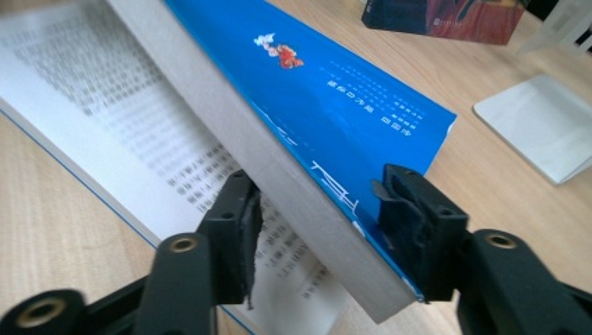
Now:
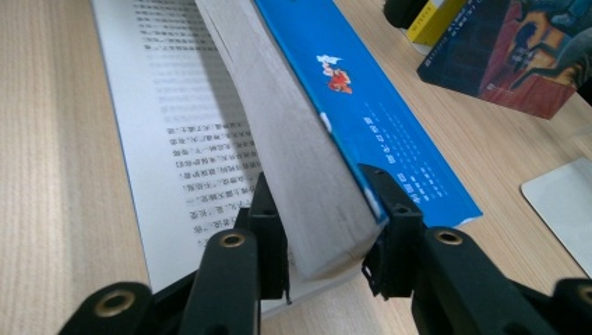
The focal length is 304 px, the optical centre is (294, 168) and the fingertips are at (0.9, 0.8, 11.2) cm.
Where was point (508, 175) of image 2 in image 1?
[461, 98]
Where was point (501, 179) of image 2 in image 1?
[453, 102]
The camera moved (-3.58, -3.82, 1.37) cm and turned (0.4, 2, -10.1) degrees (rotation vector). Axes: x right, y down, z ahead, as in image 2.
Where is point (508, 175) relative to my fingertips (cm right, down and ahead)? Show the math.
Same point in image 1: (461, 98)
Lens distortion: small
Without the rotation = (461, 98) rotated by (-0.4, -2, 10.1) degrees = (457, 130)
Parallax in x = 457 − 508 = -51 px
Pixels from centre = 457 − 294 = 163 px
Depth = (focal length × move right − pixels from centre × move ahead) / parallax = (304 × (-3.58) − 163 × 1.37) / (-51) = (-1088.32 − 223.31) / (-51) = -1311.63 / (-51) = 25.7 cm
Right of the camera ≈ 18.3 cm
Down from the camera ≈ 0.6 cm
Offset = (right, down, depth) − fingertips = (18.3, 0.6, 25.7) − (0.9, 0.8, 11.2) = (17.4, -0.2, 14.5) cm
Would closing now pinch that exact spot? no
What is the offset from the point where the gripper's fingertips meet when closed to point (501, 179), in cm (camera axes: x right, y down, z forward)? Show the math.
Same point in image 1: (453, 102)
Lens distortion: small
Without the rotation = (453, 102) rotated by (-0.4, -2, 10.1) degrees = (448, 133)
Parallax in x = 448 − 501 = -53 px
Pixels from centre = 448 − 294 = 154 px
Depth = (focal length × move right − pixels from centre × move ahead) / parallax = (304 × (-3.58) − 154 × 1.37) / (-53) = (-1088.32 − 210.98) / (-53) = -1299.3 / (-53) = 24.5 cm
Right of the camera ≈ 16.9 cm
Down from the camera ≈ 0.9 cm
Offset = (right, down, depth) − fingertips = (16.9, 0.9, 24.5) − (0.9, 0.8, 11.2) = (16.0, 0.1, 13.3) cm
Would closing now pinch that exact spot? no
